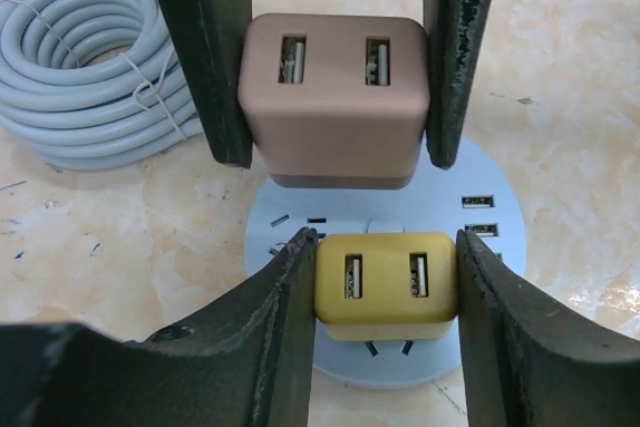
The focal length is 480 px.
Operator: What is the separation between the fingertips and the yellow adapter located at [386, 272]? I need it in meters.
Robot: Looks like 0.019m.
